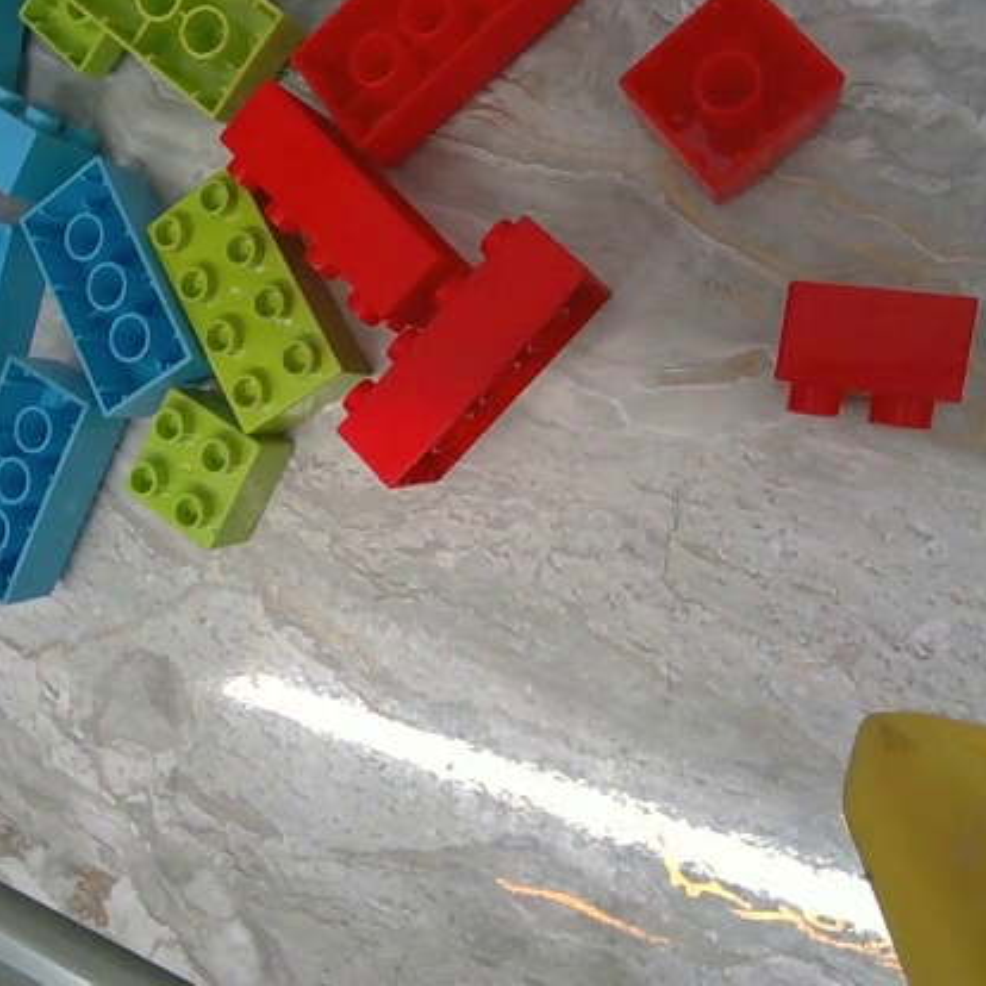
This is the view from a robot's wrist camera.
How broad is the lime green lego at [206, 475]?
Roughly 1.4 inches.
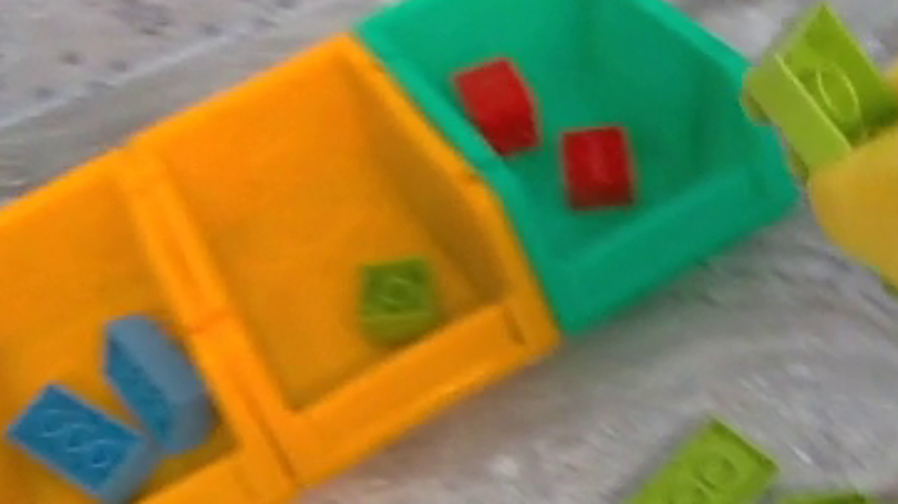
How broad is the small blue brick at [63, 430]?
Roughly 1.2 inches.
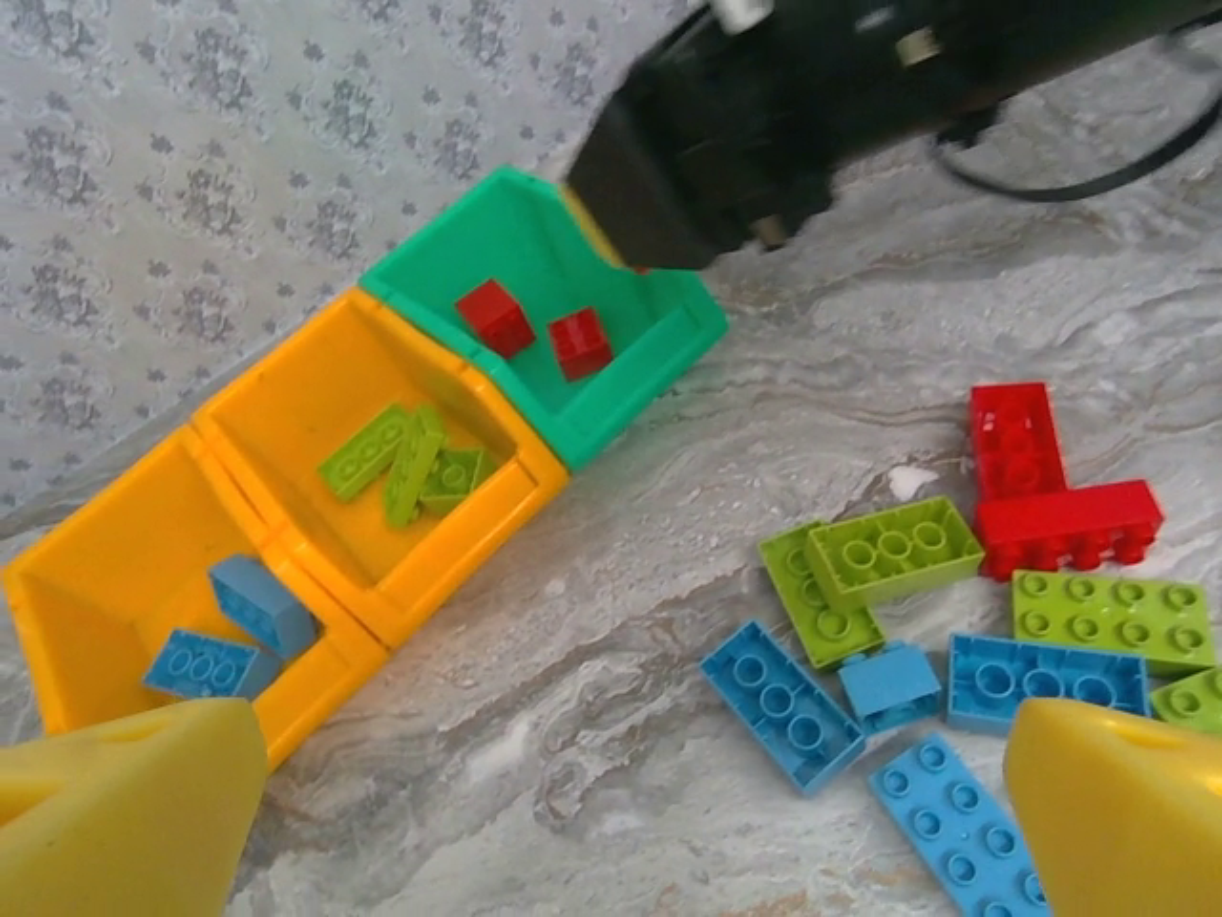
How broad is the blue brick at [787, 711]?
Roughly 1.2 inches.
